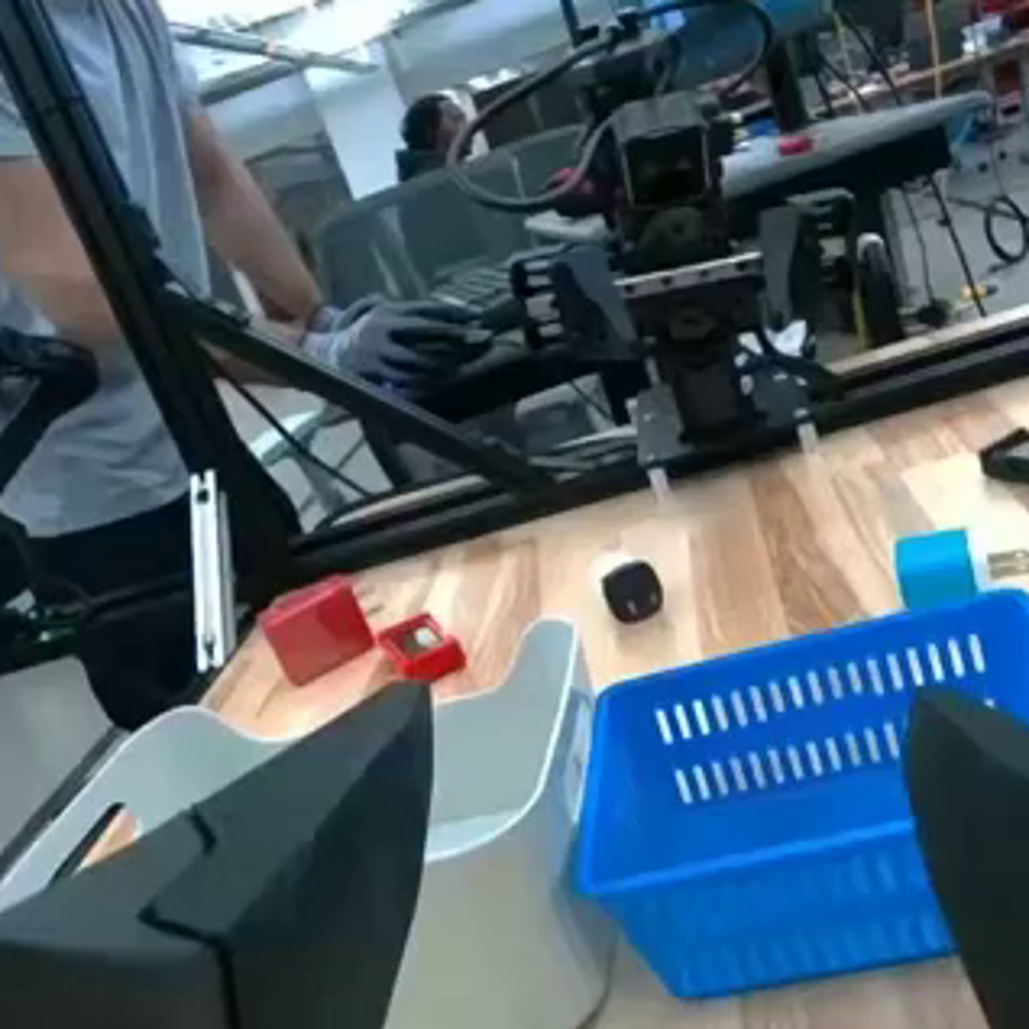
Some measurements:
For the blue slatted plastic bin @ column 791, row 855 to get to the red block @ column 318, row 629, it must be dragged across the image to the left.
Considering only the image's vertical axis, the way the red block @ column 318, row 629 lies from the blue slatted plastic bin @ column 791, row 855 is up.
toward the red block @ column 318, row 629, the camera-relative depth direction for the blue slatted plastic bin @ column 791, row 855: farther
